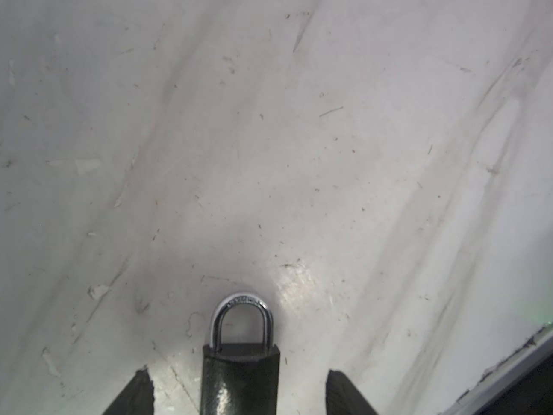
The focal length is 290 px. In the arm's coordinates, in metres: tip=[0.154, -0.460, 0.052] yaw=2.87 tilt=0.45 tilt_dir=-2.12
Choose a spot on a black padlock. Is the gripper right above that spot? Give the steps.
Black padlock: at (240, 389)
Going straight down, the gripper lands at: (233, 359)
Error right in the image ≈ 0.003 m
Error up in the image ≈ -0.012 m
Image right, in the arm's axes = (cos(yaw), sin(yaw)) = (cos(2.87), sin(2.87)) = (-0.963, 0.268)
Image up, in the arm's axes = (-sin(yaw), cos(yaw)) = (-0.268, -0.963)
Move = error right · image right + error up · image up = 0.003 · (-0.963, 0.268) + (-0.012) · (-0.268, -0.963) = (0.000, 0.012) m
Goal = tip + move = (0.154, -0.460) + (0.000, 0.012) = (0.154, -0.448) m
Distance to move = √(0.000² + 0.012²) = 0.012 m
Lined up (within 0.02 m)? 0.012 < 0.02, so yes
